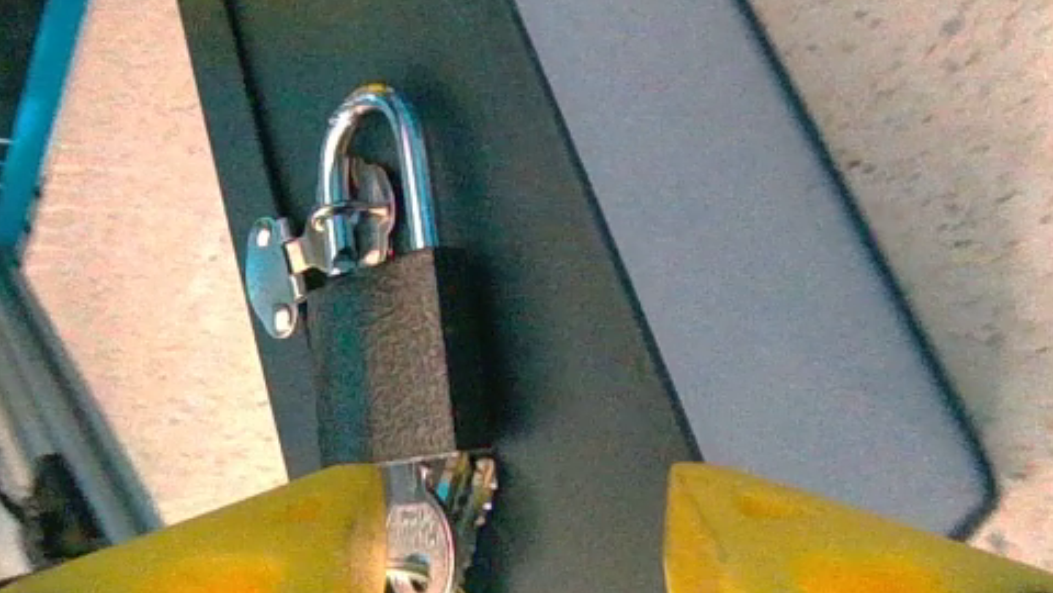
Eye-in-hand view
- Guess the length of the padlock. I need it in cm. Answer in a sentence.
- In real life, the padlock is about 5.7 cm long.
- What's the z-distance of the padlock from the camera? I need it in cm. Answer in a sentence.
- The padlock lies at roughly 12.3 cm from the camera.
